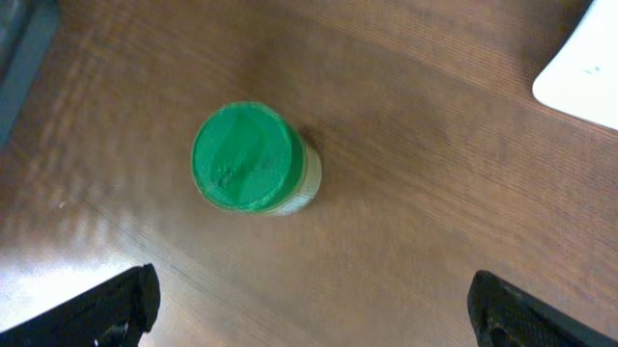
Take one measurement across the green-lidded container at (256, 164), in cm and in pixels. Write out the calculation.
Physical size ≈ 6.4 cm
Opposite edges: (215, 204), (291, 127)
Size in pixels = √((291 - 215)² + (204 - 127)²) = 108 px
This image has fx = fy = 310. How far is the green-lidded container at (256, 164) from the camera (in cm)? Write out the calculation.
Depth = focal length · physical size / size in pixels = 310 · 6.4 / 108 = 18.4 cm
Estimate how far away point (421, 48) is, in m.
0.250
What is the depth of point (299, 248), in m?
0.253
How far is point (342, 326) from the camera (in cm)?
23.6
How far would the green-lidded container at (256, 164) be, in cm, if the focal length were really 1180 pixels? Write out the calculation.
Depth = focal length · physical size / size in pixels = 1180 · 6.4 / 108 = 69.9 cm
